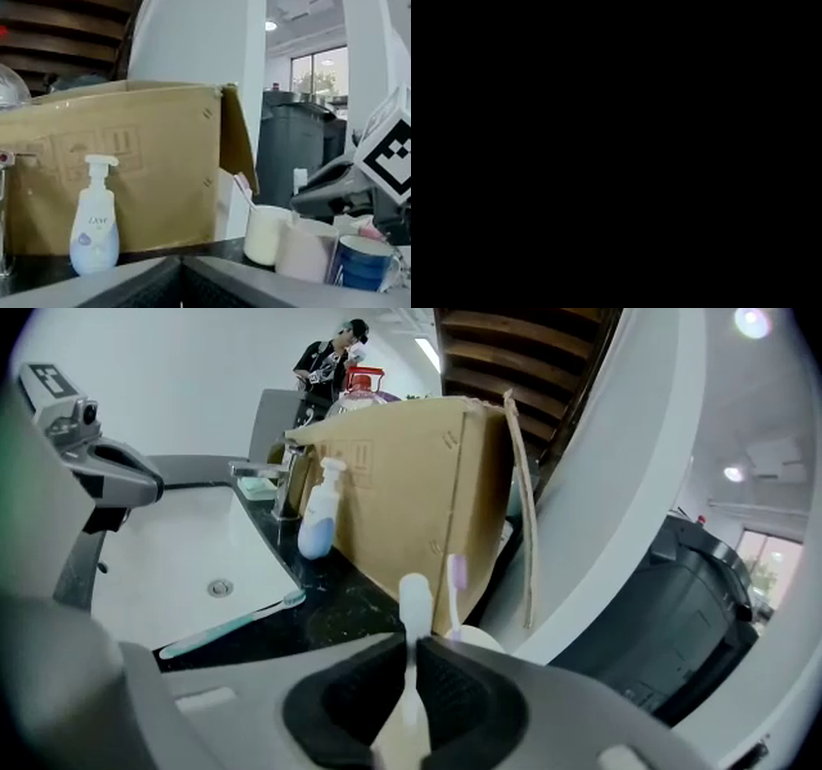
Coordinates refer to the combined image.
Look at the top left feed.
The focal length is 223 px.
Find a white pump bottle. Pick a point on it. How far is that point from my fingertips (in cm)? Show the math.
Where the fingertips would meet: pixel (194, 251), depth: about 11.0 cm
White pump bottle: pixel (95, 227), depth: about 26.8 cm
Forward = object depth - fingertip depth = 26.8 - 11.0 = 15.8 cm
Right of the fingertips: about -11.4 cm
Down from the fingertips: about 4.6 cm
Straight-line distance = sqrt(forward^2 + right^2 + down^2) = sqrt(15.8^2 + (-11.4)^2 + 4.6^2) = 20.0 cm
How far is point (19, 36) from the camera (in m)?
1.587
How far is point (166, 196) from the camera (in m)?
0.370
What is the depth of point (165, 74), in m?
1.378
